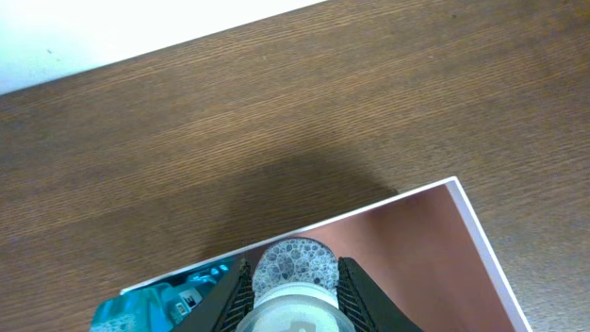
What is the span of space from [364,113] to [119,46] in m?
0.242

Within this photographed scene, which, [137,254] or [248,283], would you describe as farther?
[137,254]

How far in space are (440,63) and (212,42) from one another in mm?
222

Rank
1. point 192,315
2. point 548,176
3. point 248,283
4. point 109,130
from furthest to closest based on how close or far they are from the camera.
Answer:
point 109,130 → point 548,176 → point 248,283 → point 192,315

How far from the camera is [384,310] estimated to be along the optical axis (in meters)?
0.062

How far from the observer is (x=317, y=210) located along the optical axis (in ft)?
0.842

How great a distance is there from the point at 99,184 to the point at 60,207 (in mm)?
39

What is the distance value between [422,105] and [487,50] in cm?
8.5

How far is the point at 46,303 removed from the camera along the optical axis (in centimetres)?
25.5

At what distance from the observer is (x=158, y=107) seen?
293 mm

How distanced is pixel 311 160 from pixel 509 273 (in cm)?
18.0

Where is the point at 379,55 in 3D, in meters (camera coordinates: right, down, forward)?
(0.081, -0.106, 0.291)

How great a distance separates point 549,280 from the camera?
9.10 inches

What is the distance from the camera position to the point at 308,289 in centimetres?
7.7

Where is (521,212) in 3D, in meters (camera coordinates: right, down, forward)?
(0.185, 0.038, 0.245)

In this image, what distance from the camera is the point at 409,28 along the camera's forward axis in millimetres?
295

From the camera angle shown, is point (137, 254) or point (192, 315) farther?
point (137, 254)

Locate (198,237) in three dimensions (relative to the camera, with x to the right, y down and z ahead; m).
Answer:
(-0.082, 0.060, 0.259)

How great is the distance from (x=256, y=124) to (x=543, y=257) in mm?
259

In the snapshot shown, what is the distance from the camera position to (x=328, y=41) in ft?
0.978

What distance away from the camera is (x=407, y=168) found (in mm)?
262

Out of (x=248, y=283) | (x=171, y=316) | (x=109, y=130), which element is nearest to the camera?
(x=248, y=283)
